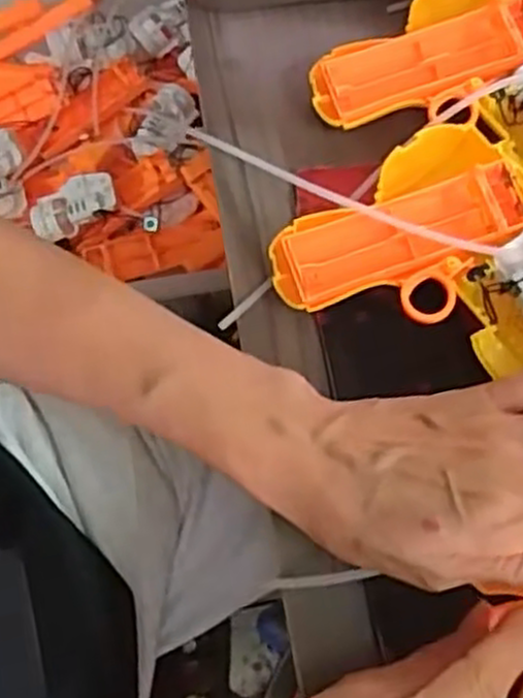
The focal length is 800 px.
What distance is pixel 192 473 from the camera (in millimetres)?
461

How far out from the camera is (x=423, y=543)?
0.959 ft

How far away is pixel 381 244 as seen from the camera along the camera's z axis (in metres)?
0.367

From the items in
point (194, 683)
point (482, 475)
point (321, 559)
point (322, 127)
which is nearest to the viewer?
point (482, 475)

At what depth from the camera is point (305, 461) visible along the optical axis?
0.309m

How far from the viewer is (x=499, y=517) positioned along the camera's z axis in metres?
0.281

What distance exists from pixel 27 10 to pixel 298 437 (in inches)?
20.08

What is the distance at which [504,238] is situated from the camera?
35.7 cm

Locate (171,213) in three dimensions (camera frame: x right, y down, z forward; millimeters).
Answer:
(-74, -114, 659)

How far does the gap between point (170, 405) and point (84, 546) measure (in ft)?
0.487

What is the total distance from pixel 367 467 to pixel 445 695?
0.078 meters

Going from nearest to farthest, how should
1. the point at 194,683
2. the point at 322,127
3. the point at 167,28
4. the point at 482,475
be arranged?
the point at 482,475 → the point at 322,127 → the point at 194,683 → the point at 167,28

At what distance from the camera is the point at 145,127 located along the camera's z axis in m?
0.662

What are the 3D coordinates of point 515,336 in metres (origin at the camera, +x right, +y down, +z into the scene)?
(0.115, -0.006, 0.360)

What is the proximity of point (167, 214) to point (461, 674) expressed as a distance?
0.462 m

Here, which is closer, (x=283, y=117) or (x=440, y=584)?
(x=440, y=584)

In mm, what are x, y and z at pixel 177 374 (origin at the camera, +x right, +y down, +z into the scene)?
(-32, 9, 315)

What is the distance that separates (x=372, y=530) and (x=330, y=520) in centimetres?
1.7

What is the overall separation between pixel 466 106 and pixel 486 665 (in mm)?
247

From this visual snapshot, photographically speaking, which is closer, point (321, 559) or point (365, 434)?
point (365, 434)

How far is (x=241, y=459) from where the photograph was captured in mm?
312

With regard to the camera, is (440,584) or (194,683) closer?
(440,584)

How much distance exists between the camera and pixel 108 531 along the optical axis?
44.5 cm
